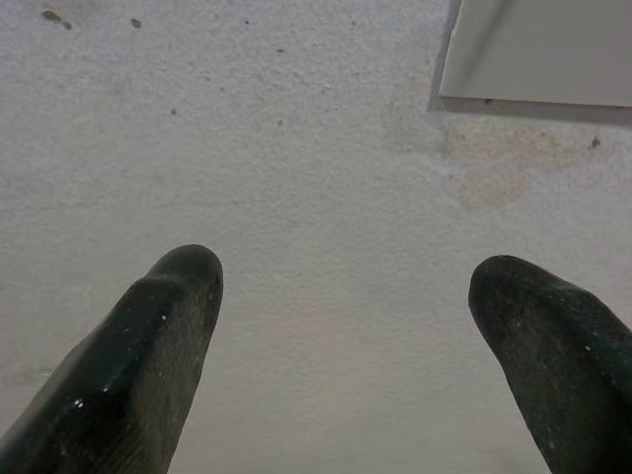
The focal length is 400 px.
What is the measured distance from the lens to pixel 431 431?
314mm

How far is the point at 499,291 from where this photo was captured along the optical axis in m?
0.091

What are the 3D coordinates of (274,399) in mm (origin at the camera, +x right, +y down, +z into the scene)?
(-31, 109, 268)

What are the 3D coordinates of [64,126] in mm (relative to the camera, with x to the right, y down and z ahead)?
(-102, -44, 160)

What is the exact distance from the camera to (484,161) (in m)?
0.195

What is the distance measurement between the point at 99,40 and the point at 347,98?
0.096 m

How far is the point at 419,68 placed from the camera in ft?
0.547

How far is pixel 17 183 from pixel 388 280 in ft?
0.600

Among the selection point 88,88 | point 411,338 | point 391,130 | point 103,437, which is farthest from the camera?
point 411,338

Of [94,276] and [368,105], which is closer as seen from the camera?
[368,105]

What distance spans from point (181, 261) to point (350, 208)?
120 mm

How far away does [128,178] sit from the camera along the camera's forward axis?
0.174 meters

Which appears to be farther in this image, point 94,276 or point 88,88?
point 94,276

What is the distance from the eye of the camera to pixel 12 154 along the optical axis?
0.532ft

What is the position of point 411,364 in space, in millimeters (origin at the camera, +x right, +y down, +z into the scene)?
(61, 86, 269)

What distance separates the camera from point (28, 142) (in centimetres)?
16.1

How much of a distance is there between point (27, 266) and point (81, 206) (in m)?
0.045

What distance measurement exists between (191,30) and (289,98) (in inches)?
1.74

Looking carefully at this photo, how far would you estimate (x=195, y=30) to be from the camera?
0.487ft

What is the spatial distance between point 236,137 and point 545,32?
135mm

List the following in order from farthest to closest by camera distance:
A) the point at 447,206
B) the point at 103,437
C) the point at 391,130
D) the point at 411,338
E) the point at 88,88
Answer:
the point at 411,338 > the point at 447,206 > the point at 391,130 > the point at 88,88 > the point at 103,437

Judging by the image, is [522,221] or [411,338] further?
[411,338]

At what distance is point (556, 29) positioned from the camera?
0.537 ft
